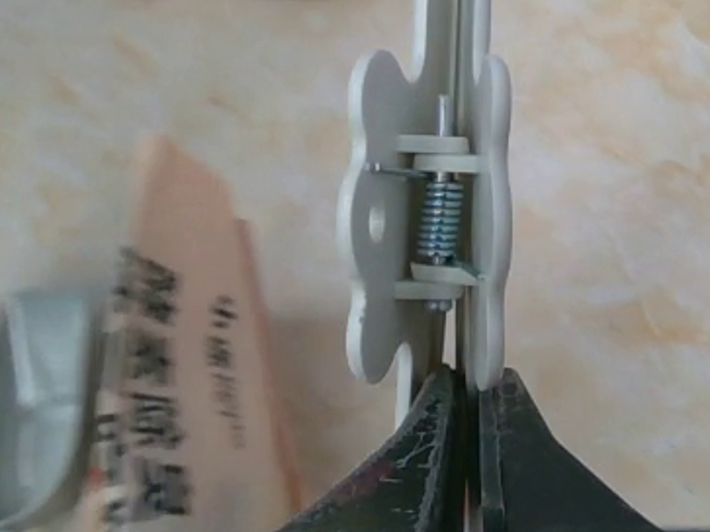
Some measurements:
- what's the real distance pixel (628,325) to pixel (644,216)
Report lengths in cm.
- 6.4 centimeters
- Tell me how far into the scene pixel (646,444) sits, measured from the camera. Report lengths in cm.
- 40.0 centimeters
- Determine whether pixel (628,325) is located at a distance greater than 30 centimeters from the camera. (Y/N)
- Y
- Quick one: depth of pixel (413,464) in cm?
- 9.8 centimeters
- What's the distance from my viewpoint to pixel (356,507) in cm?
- 8.6 centimeters
